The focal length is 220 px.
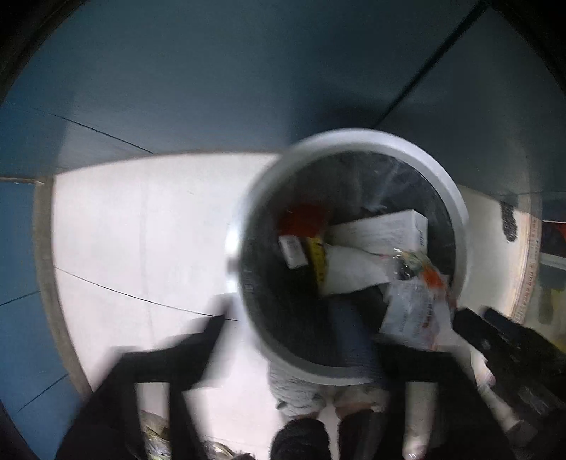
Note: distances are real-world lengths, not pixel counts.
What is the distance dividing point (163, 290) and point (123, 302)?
0.557ft

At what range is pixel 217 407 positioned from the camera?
0.488m

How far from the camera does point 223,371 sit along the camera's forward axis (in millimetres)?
473

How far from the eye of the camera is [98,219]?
0.465m

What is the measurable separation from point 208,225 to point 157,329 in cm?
32.2

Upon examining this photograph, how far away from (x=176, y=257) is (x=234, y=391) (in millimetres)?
387

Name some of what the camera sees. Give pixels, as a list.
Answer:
- red crumpled wrapper (304, 219)

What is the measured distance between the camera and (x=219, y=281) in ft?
1.485

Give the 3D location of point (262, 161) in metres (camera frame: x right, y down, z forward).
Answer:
(-0.043, -0.156, 0.423)

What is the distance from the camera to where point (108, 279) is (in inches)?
18.79

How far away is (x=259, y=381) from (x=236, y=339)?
0.138 m

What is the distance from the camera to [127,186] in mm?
449

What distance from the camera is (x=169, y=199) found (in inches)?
17.48

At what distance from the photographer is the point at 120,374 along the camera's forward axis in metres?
0.053

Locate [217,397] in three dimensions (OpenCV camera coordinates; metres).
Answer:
(-0.190, 0.456, 0.484)
